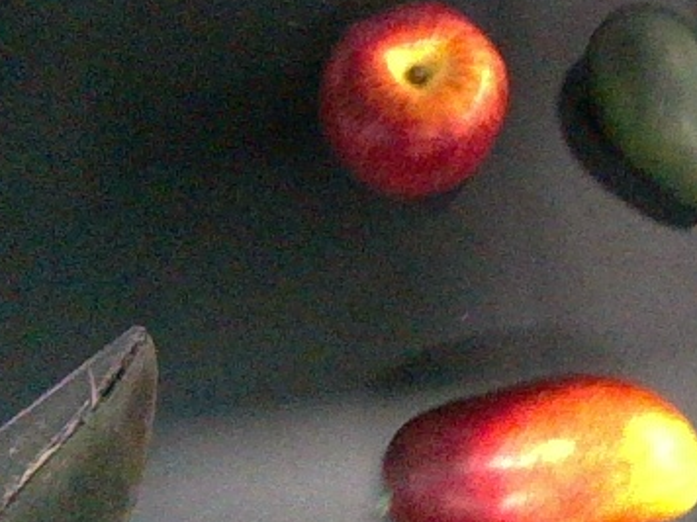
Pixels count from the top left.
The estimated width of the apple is 8 cm.
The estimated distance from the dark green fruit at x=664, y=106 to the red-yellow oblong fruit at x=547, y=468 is 16 cm.
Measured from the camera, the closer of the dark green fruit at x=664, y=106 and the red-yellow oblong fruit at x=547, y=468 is the red-yellow oblong fruit.
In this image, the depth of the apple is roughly 31 cm.
